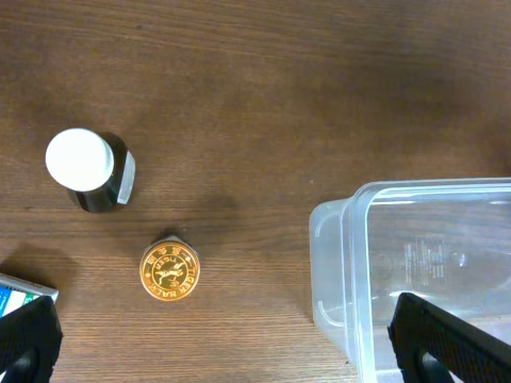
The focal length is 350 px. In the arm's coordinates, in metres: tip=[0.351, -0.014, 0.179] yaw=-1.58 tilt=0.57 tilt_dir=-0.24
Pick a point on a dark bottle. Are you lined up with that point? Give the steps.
Dark bottle: at (89, 161)
Where the gripper would land: (195, 262)
Error right in the picture: about -0.057 m
Error up in the picture: about 0.055 m
Picture right, in the arm's axes = (cos(yaw), sin(yaw)) = (cos(-1.58), sin(-1.58)) = (-0.009, -1.000)
Picture up, in the arm's axes = (-sin(yaw), cos(yaw)) = (1.000, -0.009)
Move = error right * picture right + error up * picture up = -0.057 * (-0.009, -1.000) + 0.055 * (1.000, -0.009) = (0.056, 0.057) m
Goal = tip + move = (0.351, -0.014) + (0.056, 0.057) = (0.407, 0.043) m
Distance to move = sqrt(0.056^2 + 0.057^2) = 0.080 m
Lined up (within 0.02 m)? 0.080 >= 0.02, so no
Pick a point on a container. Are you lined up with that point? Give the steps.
Container: at (439, 239)
Where the gripper would land: (195, 262)
Error right in the picture: about 0.229 m
Error up in the picture: about 0.014 m
Picture right, in the arm's axes = (cos(yaw), sin(yaw)) = (cos(-1.58), sin(-1.58)) = (-0.009, -1.000)
Picture up, in the arm's axes = (-sin(yaw), cos(yaw)) = (1.000, -0.009)
Move = error right * picture right + error up * picture up = 0.229 * (-0.009, -1.000) + 0.014 * (1.000, -0.009) = (0.012, -0.229) m
Goal = tip + move = (0.351, -0.014) + (0.012, -0.229) = (0.363, -0.243) m
Distance to move = sqrt(0.012^2 + (-0.229)^2) = 0.229 m
Lined up (within 0.02 m)? 0.229 >= 0.02, so no
